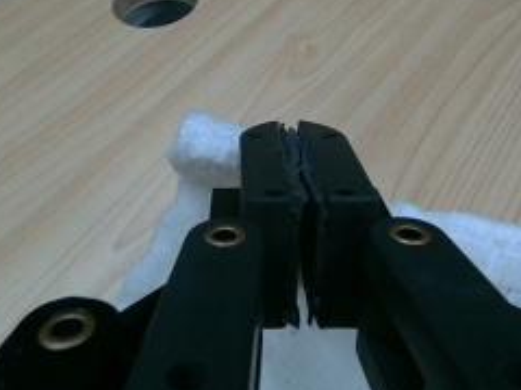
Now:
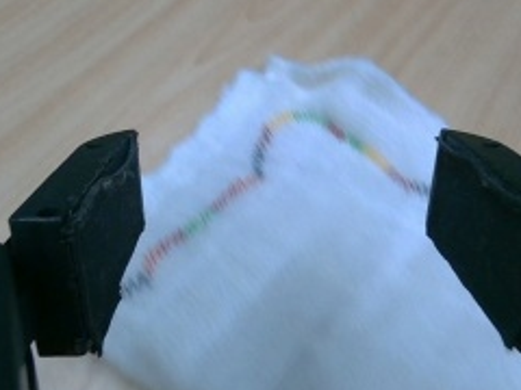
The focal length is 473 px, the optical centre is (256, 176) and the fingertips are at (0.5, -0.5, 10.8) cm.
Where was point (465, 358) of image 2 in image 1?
out of view
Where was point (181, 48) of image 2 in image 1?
[223, 108]
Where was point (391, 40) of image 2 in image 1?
[441, 101]
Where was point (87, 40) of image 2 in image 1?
[123, 99]
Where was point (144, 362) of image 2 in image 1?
out of view
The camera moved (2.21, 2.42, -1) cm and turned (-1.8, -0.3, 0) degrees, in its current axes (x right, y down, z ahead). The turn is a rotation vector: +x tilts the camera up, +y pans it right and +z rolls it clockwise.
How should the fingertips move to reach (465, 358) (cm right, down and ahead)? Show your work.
Same point in image 1: out of view, so can't triangulate
Depth ~ 14.6 cm
Right of the camera = (x - centre x) * depth / focal length = (465 - 256) * 14.6 / 473 = 6.5 cm
Down from the camera = (y - centre y) * depth / focal length = (358 - 176) * 14.6 / 473 = 5.6 cm
Offset = (right, down, depth) - fingertips = (6.5, 5.6, 14.6) - (0.5, -0.5, 10.8) = (6.0, 6.1, 3.8) cm
Would closing now pinch that exact spot? no
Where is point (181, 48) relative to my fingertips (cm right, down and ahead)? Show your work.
Same point in image 1: (223, 108)
Lens distortion: small
With the camera's turn undone = (223, 108) rotated by (1.8, 0.3, 0) degrees = (225, 93)
Disparity in y = 93 - 48 = 45 px
Pixels from centre = 93 - 176 = -83 px
Depth = (focal length * move down - pixels from centre * move ahead) / disparity = (473 * 2.42 - (-83) * (-1)) / 45 = (1144.66 - 83) / 45 = 1061.66 / 45 = 23.6 cm
Right of the camera = (x - centre x) * depth / focal length = (181 - 256) * 23.6 / 473 = -3.7 cm
Down from the camera = (y - centre y) * depth / focal length = (48 - 176) * 23.6 / 473 = -6.4 cm
Offset = (right, down, depth) - fingertips = (-3.7, -6.4, 23.6) - (0.5, -0.5, 10.8) = (-4.2, -5.9, 12.8) cm
Would closing now pinch that exact spot? no
